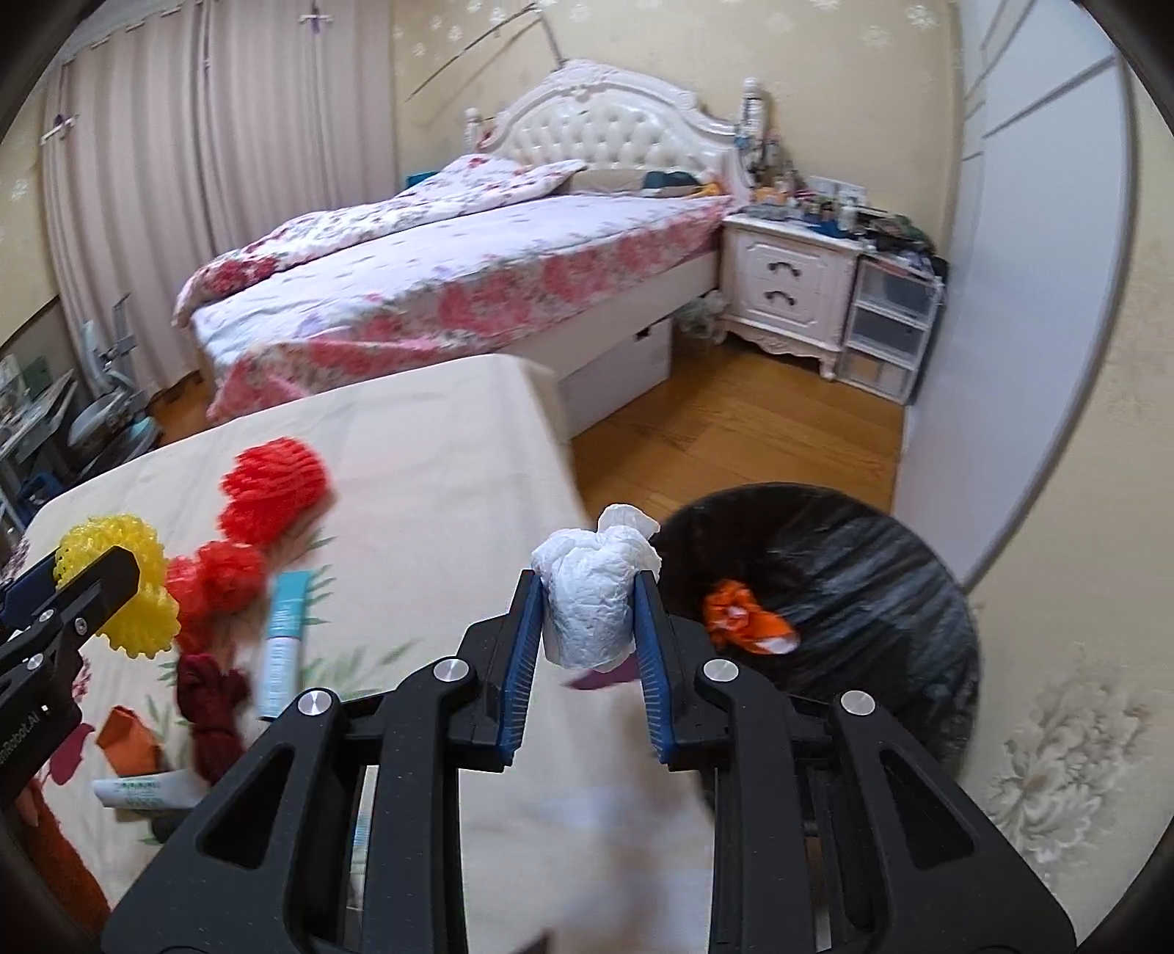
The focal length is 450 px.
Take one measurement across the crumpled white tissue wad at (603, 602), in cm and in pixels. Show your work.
Actual size ~ 3.9 cm
Opposite edges: (592, 530), (613, 668)
Apparent size = sqrt((613 - 592)**2 + (668 - 530)**2) = 140 px
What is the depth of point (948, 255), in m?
1.207
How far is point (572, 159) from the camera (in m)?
2.010
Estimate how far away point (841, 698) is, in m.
0.065
